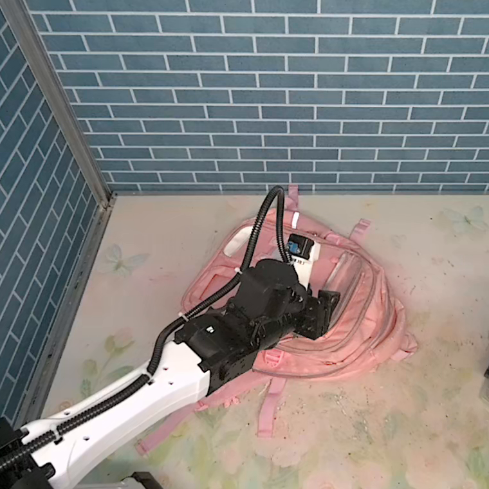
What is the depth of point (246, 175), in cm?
123.6
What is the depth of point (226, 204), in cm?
122.2
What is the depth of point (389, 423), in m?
0.869
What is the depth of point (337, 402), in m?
0.890
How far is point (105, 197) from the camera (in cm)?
125.4
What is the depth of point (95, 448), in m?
0.445
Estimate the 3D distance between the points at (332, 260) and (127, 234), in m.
0.522
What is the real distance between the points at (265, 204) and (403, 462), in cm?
54.3
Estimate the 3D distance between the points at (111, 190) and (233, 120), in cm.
41.4
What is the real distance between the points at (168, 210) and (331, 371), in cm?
60.3
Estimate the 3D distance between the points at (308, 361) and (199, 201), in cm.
56.1
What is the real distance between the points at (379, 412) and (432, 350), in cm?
16.9
